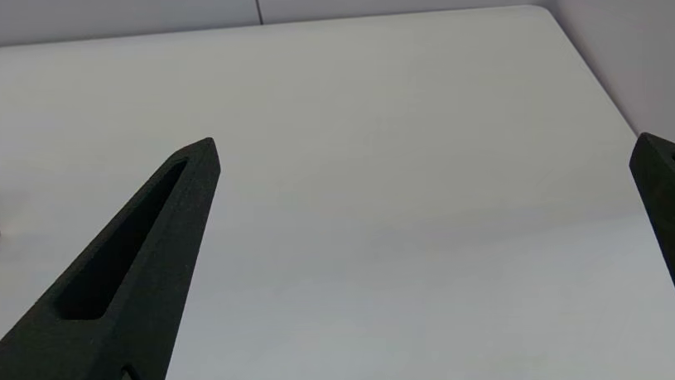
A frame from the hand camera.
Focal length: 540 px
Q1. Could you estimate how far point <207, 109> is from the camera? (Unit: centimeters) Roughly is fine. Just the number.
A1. 55

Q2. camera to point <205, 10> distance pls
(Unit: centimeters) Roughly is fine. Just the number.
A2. 69

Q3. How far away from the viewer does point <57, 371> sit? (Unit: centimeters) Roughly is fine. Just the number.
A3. 7

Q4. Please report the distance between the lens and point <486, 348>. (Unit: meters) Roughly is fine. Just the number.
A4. 0.30

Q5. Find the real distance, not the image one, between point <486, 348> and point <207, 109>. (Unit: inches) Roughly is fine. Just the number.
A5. 15

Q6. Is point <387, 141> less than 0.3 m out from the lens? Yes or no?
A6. No.

